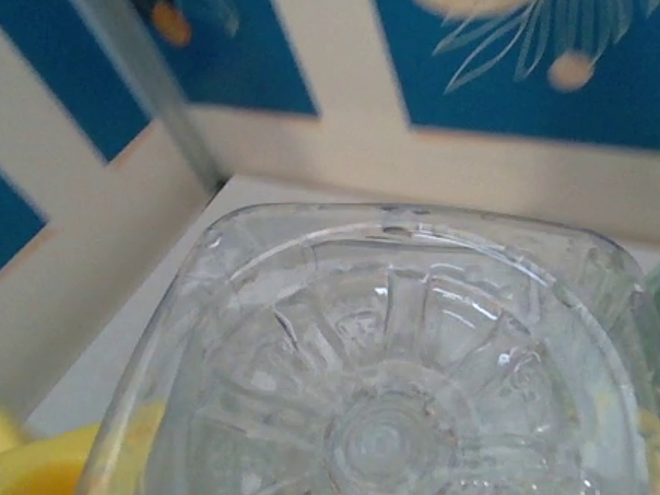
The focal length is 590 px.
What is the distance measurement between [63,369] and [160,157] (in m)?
0.324

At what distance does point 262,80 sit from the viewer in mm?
744

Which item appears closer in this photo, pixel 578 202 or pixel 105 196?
pixel 578 202

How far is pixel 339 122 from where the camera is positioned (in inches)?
28.80

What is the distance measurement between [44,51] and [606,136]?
0.655 meters

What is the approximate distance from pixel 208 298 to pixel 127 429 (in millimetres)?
17

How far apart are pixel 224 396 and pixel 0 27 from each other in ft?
2.512

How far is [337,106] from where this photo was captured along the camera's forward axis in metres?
0.708

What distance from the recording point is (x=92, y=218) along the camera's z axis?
835 mm

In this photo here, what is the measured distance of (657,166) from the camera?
1.751 ft

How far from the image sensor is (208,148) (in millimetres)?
939

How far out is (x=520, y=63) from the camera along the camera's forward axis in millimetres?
528

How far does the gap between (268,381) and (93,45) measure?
32.37 inches

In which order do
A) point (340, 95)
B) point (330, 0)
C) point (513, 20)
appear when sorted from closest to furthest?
point (513, 20) → point (330, 0) → point (340, 95)

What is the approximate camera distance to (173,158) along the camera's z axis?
92.5cm

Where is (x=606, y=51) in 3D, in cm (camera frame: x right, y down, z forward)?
(23.4, -16.5, 47.4)

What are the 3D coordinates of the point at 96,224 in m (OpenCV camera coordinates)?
(-0.322, -0.032, 0.843)

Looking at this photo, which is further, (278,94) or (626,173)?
(278,94)

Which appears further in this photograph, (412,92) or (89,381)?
(89,381)

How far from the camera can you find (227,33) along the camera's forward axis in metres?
0.710

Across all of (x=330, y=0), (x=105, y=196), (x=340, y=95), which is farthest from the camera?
(x=105, y=196)

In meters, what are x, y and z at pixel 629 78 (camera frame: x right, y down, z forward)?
(0.258, -0.145, 0.482)

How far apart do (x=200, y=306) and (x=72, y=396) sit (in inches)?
29.71
